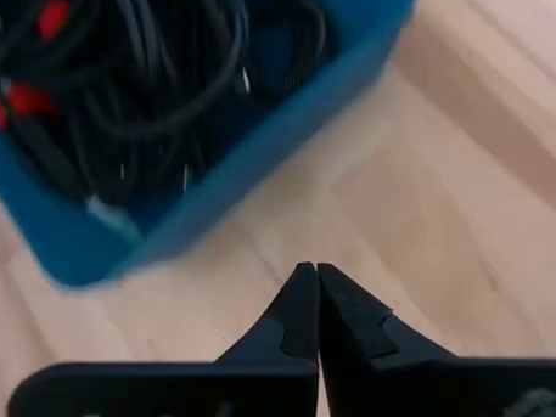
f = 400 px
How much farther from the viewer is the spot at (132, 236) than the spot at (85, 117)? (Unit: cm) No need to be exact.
3
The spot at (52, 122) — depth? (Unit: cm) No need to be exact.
19
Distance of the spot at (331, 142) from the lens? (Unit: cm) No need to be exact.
21
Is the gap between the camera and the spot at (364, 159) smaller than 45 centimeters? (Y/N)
Y
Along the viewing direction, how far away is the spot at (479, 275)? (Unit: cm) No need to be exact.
19
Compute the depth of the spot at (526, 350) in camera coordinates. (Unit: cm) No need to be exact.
18
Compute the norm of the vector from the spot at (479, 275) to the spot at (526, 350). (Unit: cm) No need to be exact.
4
